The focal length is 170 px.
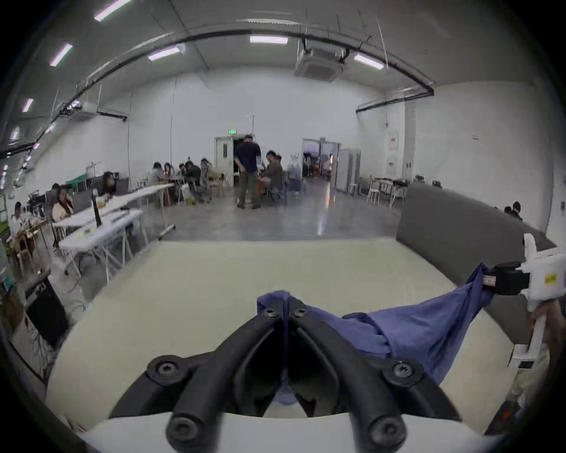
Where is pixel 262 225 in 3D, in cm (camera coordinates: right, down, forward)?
(-35.7, -3.4, 290.8)

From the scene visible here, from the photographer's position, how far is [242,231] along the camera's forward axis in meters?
2.604

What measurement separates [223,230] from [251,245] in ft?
5.599

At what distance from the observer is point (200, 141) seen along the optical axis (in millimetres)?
5573

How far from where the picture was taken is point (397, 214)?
4.117 m

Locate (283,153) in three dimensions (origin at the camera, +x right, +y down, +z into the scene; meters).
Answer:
(-0.008, -2.963, 6.323)

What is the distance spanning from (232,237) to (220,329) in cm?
197.9

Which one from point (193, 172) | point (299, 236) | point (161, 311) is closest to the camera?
point (161, 311)

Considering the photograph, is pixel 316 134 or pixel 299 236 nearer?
pixel 299 236

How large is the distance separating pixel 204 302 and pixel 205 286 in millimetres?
105

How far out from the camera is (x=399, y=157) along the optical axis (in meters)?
5.817

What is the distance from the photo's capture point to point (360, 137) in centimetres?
640.5

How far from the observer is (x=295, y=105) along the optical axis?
5.614 m

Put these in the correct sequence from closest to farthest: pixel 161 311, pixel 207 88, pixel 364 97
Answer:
1. pixel 161 311
2. pixel 207 88
3. pixel 364 97

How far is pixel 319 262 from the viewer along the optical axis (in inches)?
36.19

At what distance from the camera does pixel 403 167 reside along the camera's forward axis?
577.3 cm

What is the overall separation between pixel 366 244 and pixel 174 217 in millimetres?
3509

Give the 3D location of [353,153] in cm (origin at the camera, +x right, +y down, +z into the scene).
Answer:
(269.3, -280.1, 567.2)

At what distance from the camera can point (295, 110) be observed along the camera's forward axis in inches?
224.27

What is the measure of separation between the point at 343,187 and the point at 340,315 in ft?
21.526

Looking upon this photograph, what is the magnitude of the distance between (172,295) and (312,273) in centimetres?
67.8

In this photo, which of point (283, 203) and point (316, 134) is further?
point (316, 134)

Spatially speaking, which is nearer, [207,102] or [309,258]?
[309,258]
